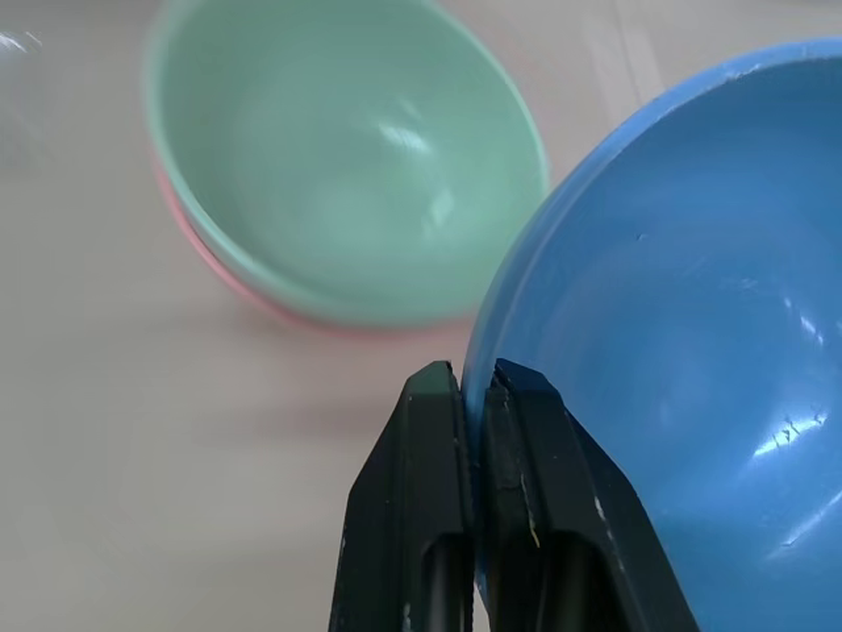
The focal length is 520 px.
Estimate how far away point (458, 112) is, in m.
0.220
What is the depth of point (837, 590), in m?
0.128
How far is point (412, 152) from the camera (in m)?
0.225
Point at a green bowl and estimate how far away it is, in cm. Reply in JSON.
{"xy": [349, 150], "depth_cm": 21.7}
